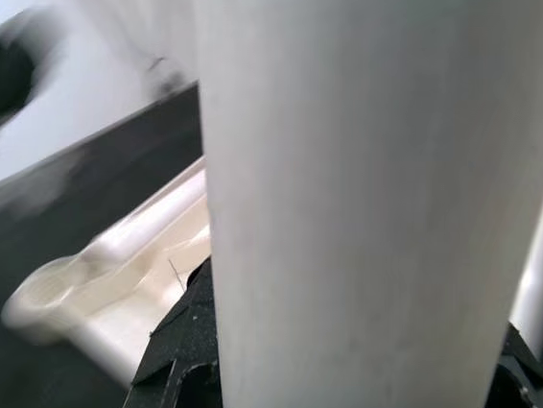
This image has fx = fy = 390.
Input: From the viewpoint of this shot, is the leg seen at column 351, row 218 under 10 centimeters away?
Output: Yes.
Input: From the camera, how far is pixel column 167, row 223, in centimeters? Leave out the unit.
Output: 40.9
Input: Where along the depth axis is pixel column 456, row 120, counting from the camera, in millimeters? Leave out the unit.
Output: 42
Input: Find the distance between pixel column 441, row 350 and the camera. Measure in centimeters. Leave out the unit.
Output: 5.3
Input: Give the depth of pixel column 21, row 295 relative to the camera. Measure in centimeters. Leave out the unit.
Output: 36.0
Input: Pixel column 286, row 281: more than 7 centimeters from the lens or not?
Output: No.
